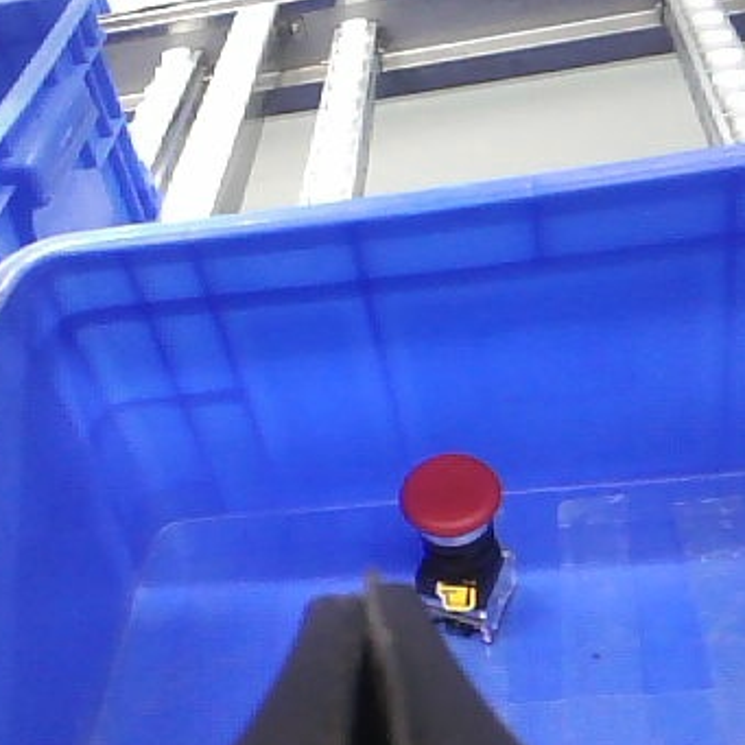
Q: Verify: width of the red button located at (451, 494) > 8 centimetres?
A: no
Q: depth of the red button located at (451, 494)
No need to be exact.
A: 41 centimetres
